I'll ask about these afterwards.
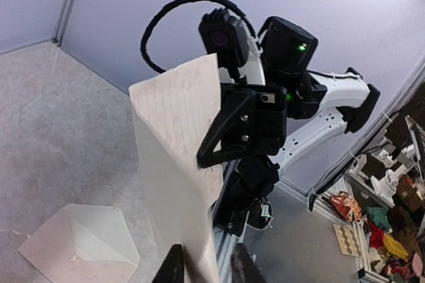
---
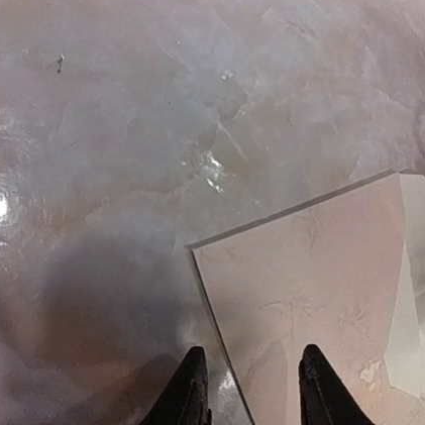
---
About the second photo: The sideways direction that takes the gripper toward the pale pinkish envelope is right.
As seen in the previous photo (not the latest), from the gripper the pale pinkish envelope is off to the left.
